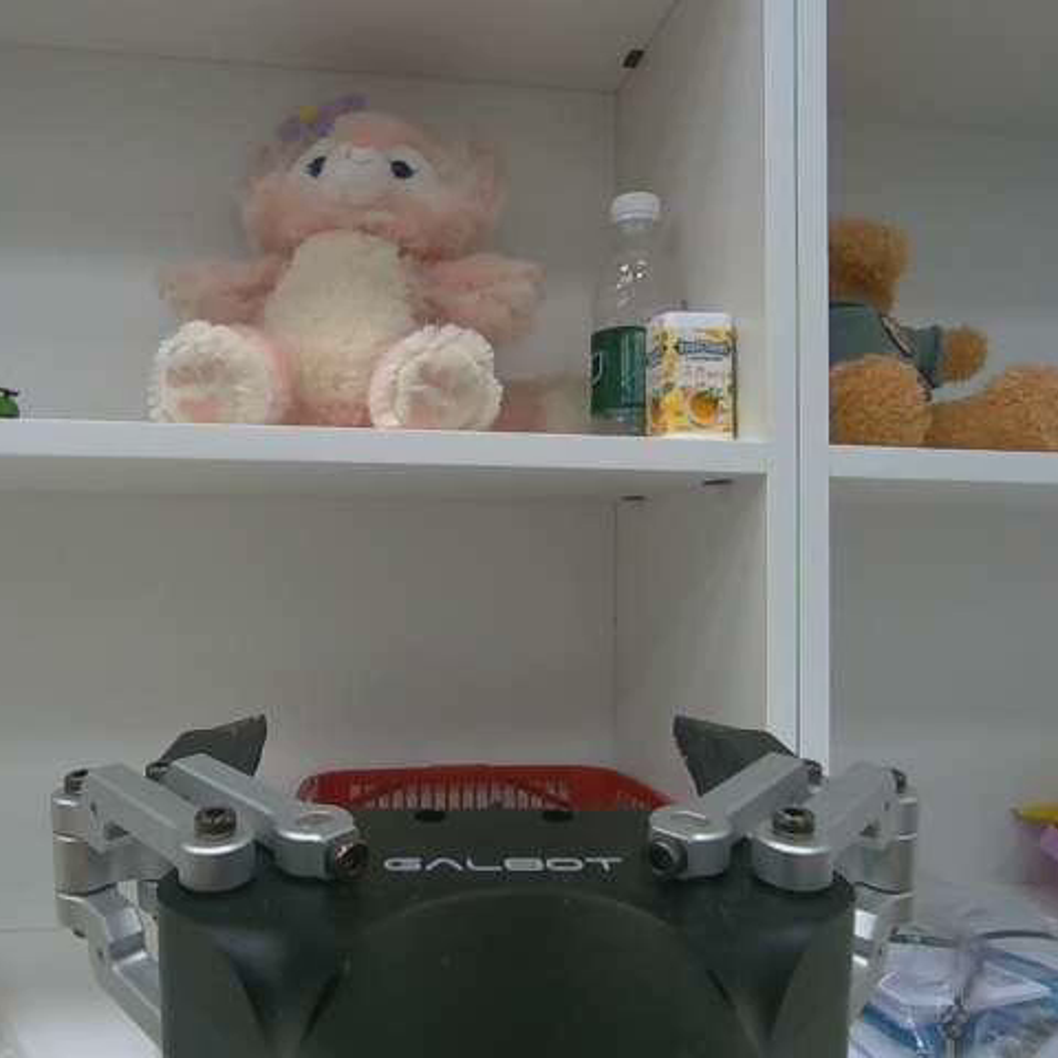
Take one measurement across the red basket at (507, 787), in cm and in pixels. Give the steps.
True size ≈ 25.2 cm
Endpoints: (300, 787), (649, 787)
Apparent size = 649 - 300 = 349 px
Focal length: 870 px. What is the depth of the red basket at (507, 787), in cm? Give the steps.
Distance from the camera = focal length · true size / apparent size = 870 · 25.2 / 349 = 62.8 cm
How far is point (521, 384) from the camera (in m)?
0.653
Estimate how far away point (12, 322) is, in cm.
64.5
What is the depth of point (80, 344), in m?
0.651
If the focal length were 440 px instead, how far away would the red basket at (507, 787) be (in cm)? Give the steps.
Distance from the camera = focal length · true size / apparent size = 440 · 25.2 / 349 = 31.8 cm
